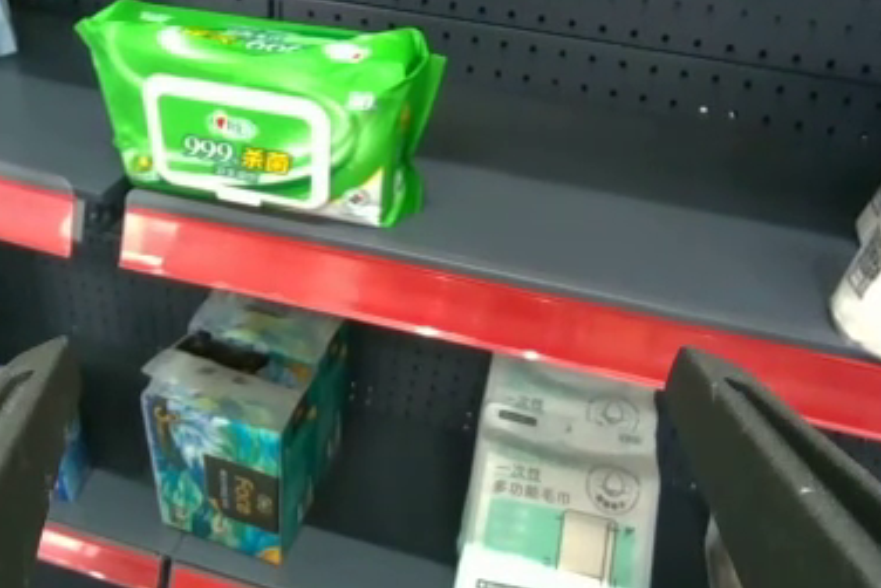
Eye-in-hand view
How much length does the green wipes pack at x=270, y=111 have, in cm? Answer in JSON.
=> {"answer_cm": 19}
